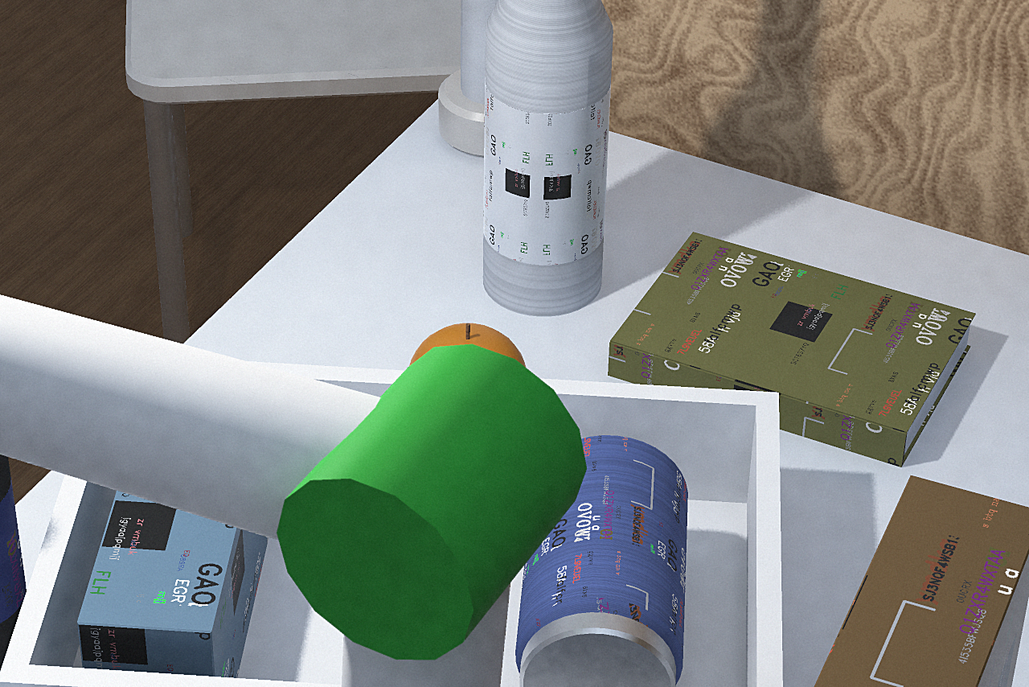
Find which of the spot at <474, 458> and the spot at <504, 151> lies farther from the camera.
the spot at <504, 151>
In this photo, does the spot at <723, 372> lie less than 2 meters from the point the shot was taken from?
yes
How far away from the viewer does the book at <796, 344> sit? In m, please.
1.53 meters
How far does the spot at <833, 404> lie from the point of view of this shot? In m, please.
1.49 meters
Going by depth from the camera, is the spot at <749, 661> the nearer one relative to the spot at <732, 181>?
yes
Any idea how far the spot at <327, 629> is from the spot at <723, 372>? In m, please.
0.30 meters
Check whether the distance from the camera to the spot at <327, 629> is below 0.8 meters.
no
